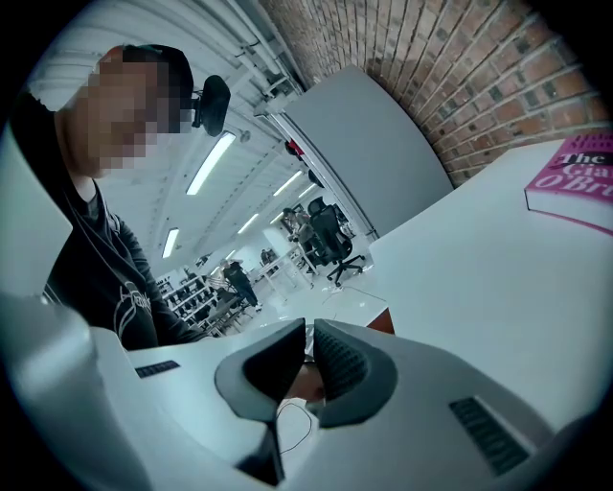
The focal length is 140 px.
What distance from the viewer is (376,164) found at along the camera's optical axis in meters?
0.618

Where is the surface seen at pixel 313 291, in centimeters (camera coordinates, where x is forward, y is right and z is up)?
(242.9, 11.0, -77.9)

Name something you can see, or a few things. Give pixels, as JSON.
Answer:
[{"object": "magenta book", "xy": [575, 182]}]

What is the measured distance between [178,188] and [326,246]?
2.737m

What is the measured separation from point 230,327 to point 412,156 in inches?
171.31

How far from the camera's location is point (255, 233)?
3.764 m

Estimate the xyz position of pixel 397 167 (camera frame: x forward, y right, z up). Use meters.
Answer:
(0.596, 0.442, 0.387)

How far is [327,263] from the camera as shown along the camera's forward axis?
2.040 meters

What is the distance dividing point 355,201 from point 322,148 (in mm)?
328

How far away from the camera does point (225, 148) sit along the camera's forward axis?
5.491 ft

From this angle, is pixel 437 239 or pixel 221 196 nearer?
pixel 437 239

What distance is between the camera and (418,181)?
1.924 ft

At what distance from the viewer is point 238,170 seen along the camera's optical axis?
2877mm

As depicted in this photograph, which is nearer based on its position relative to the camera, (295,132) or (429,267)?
(429,267)

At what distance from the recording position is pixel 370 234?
72.2 cm

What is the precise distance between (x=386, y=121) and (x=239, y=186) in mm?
3734

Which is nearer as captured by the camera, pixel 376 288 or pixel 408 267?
pixel 408 267

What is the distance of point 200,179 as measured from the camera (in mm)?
1875
